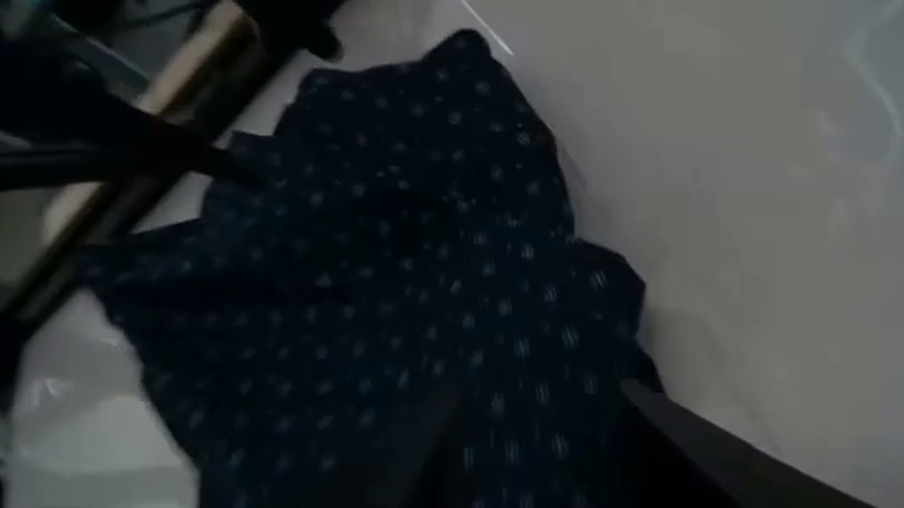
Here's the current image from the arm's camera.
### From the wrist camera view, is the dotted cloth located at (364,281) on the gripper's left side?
Yes.

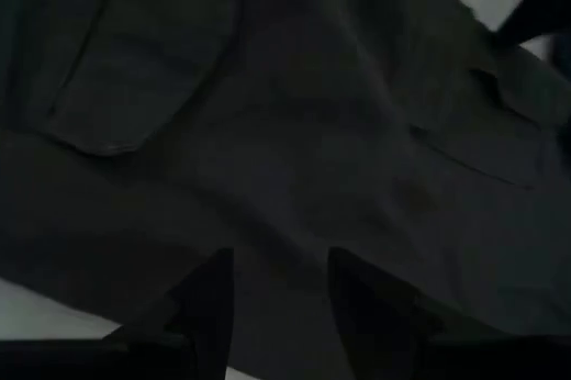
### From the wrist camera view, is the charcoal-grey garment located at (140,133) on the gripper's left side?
Yes.

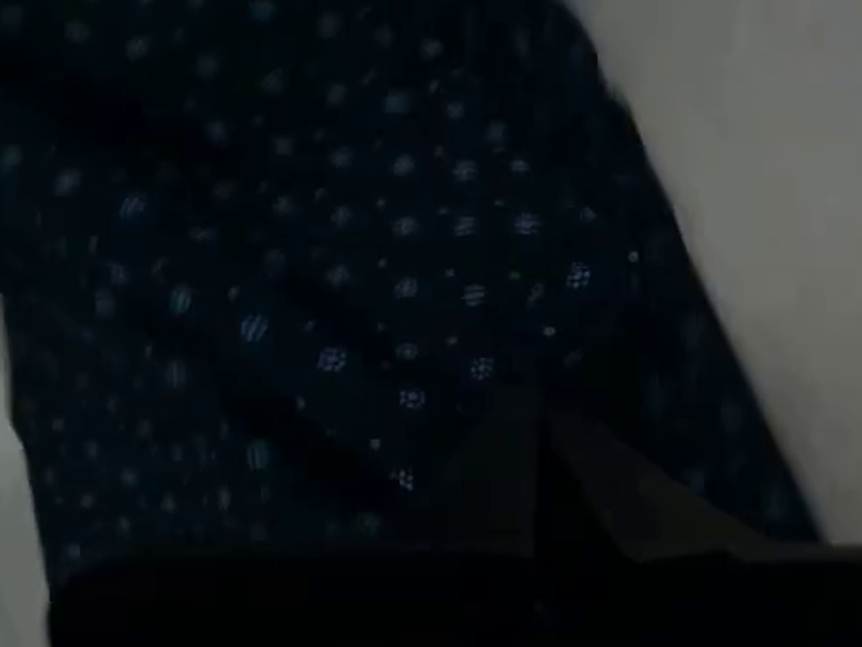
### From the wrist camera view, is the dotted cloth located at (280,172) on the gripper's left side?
Yes.

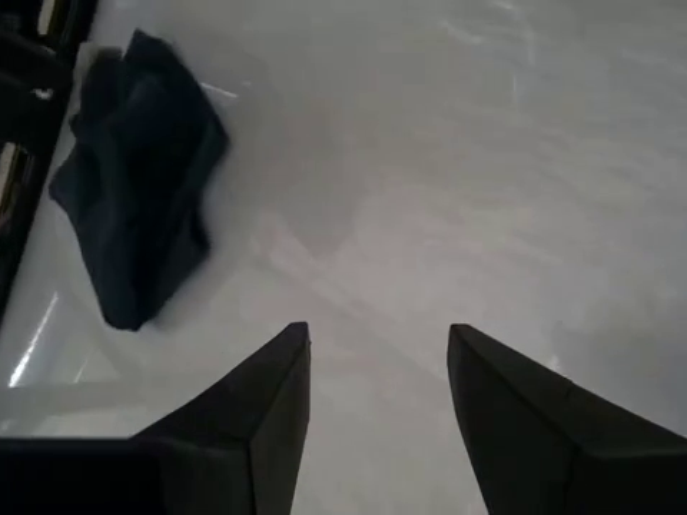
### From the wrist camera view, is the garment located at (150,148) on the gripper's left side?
Yes.

